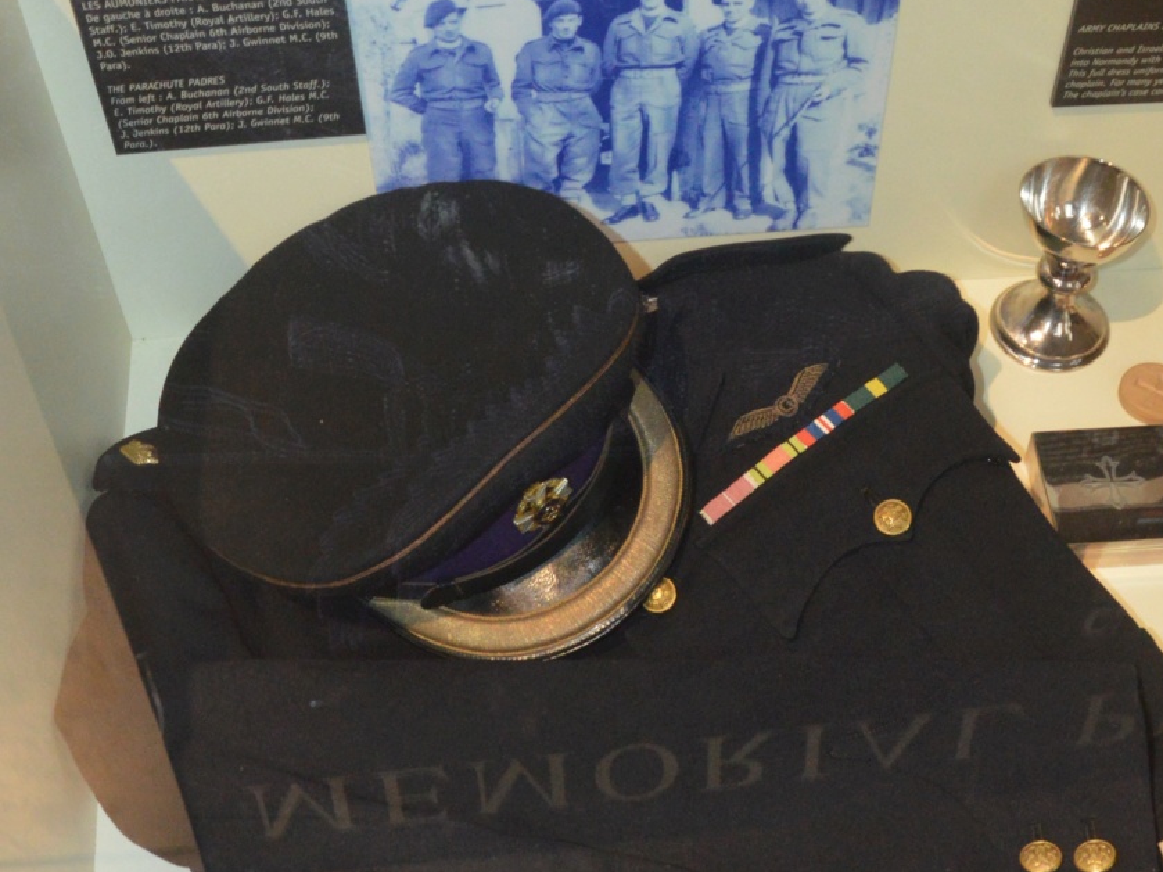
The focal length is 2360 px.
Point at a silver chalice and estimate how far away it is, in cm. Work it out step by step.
Position in the image: (1069, 259)
Edge pixels: (1036, 368), (1099, 158)
Size in pixels = sqrt((1099 - 1036)^2 + (368 - 158)^2) = 219 px
Physical size ≈ 11.0 cm
Depth = focal length * physical size / size in pixels = 2360 * 11.0 / 219 = 118.5 cm
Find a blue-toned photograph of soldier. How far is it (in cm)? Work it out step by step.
Position in the image: (641, 78)
Edge pixels: (362, 72), (887, 82)
Size in pixels = sqrt((887 - 362)^2 + (82 - 72)^2) = 525 px
Physical size ≈ 25.4 cm
Depth = focal length * physical size / size in pixels = 2360 * 25.4 / 525 = 114.2 cm
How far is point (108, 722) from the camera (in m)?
1.041
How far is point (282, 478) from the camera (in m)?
1.020
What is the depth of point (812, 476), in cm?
114.4
